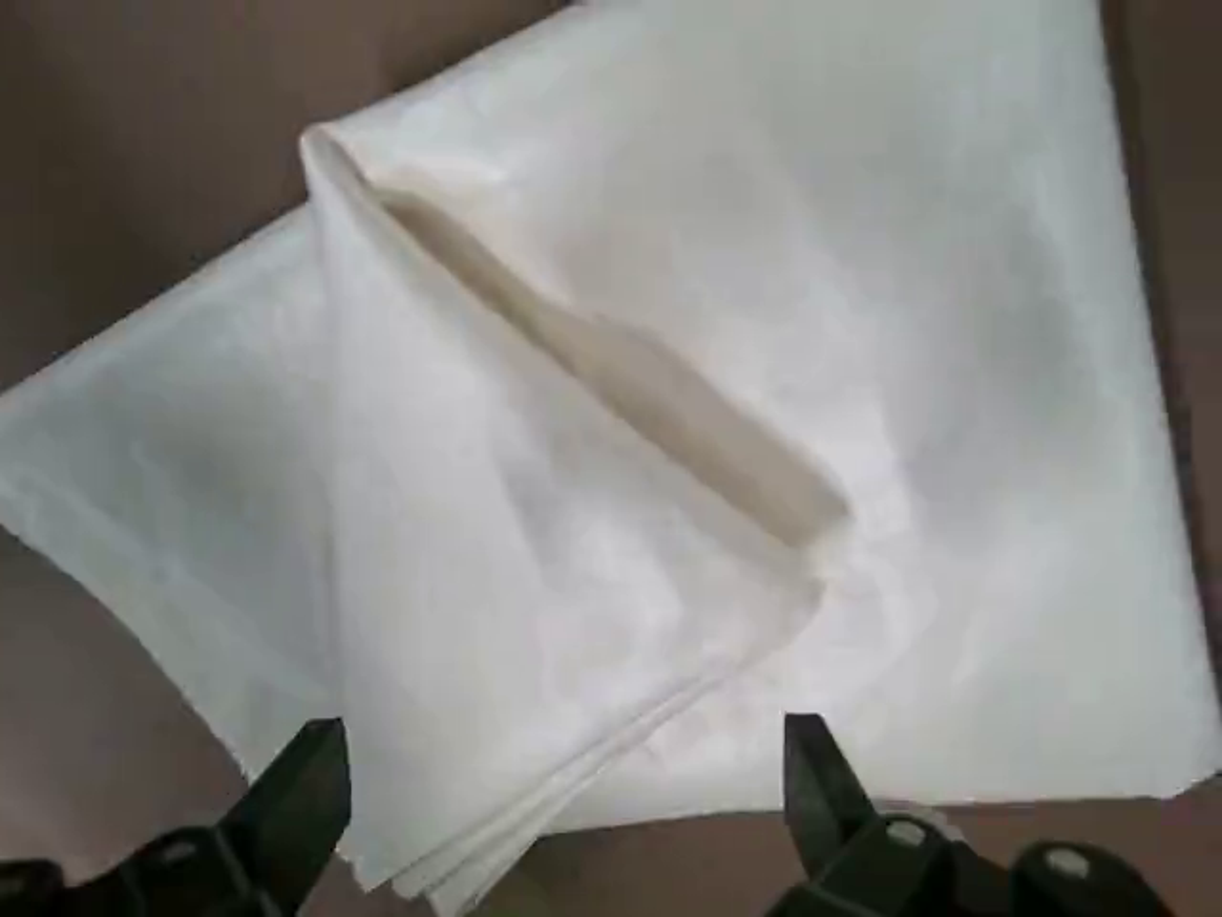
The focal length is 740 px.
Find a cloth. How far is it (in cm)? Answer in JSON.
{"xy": [680, 383], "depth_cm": 20.2}
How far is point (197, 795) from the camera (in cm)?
35.8
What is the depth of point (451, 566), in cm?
23.8
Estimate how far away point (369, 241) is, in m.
0.196
